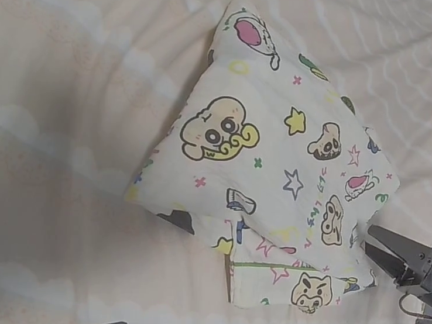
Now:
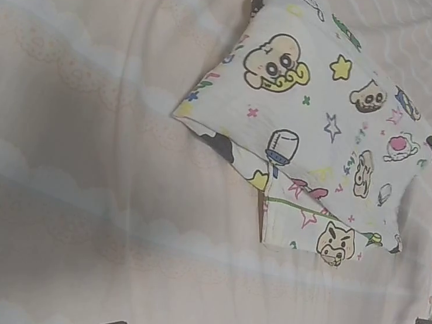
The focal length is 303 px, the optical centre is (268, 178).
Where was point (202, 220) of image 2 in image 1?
[165, 294]
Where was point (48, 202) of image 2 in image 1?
[10, 297]
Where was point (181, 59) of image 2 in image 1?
[136, 136]
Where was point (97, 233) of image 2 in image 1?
[60, 320]
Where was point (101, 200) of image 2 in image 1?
[61, 290]
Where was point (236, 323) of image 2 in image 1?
out of view
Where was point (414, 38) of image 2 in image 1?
[400, 63]
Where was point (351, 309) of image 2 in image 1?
out of view
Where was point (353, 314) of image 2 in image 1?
out of view
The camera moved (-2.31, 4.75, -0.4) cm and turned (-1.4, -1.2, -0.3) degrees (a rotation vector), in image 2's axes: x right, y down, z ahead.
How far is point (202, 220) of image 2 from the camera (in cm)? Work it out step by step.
Match in image 1: (165, 294)
Lens distortion: too large to triangulate
Depth ~ 20.8 cm
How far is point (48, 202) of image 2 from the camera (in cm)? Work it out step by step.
Match in image 1: (10, 297)
Lens distortion: too large to triangulate
Depth ~ 13.4 cm
